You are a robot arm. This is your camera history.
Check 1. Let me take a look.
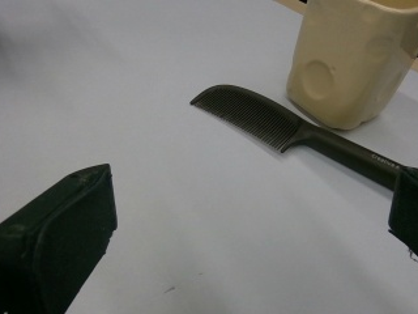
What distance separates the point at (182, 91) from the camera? around 29.1 cm
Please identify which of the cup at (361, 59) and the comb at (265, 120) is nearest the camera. the cup
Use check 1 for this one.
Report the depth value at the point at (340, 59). around 21.2 cm
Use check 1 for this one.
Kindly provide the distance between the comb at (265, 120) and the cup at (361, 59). around 8.9 cm
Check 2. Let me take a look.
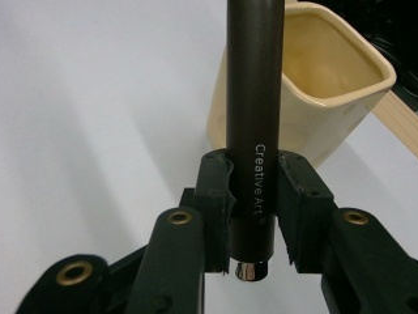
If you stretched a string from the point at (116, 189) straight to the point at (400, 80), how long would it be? around 174.4 cm
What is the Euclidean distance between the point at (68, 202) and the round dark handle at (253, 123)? around 16.3 cm
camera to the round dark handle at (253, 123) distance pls around 8.2 cm
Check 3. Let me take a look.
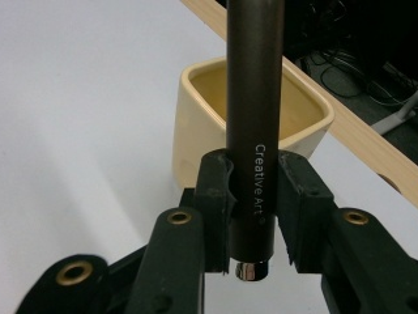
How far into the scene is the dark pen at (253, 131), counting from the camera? around 8.4 cm
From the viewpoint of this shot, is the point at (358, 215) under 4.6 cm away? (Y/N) N
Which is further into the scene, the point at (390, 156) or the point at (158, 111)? the point at (390, 156)
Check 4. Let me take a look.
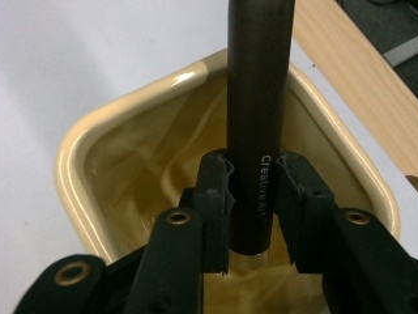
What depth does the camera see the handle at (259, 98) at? around 7.6 cm
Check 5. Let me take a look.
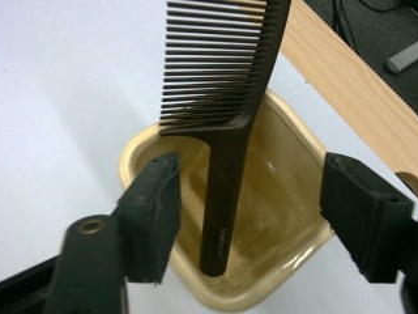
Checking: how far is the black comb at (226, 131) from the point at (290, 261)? around 6.0 cm
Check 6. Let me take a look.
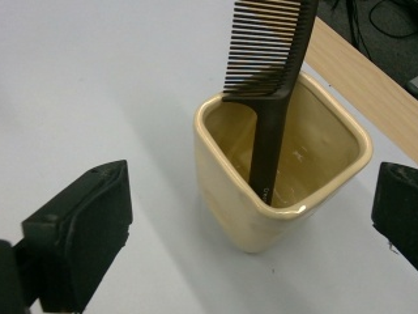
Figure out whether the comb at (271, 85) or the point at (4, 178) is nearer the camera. the comb at (271, 85)
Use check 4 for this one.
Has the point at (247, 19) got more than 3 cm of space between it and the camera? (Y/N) Y
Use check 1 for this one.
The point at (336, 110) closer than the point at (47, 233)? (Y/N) N
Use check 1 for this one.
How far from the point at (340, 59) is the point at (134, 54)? around 23.2 cm
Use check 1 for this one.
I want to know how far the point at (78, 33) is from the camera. around 36.8 cm
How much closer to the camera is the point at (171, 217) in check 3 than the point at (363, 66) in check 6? 28.4 cm
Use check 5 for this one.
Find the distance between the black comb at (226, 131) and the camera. around 12.8 cm
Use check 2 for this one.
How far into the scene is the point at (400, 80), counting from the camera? around 147.6 cm
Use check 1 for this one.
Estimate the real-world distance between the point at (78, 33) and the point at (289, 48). around 27.0 cm
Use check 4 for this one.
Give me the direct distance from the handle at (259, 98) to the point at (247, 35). around 1.6 cm
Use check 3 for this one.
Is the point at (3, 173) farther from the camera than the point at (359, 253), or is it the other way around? the point at (3, 173)
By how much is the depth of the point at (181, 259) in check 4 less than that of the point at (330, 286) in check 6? 15.9 cm
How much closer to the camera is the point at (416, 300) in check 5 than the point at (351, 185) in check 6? 19.6 cm
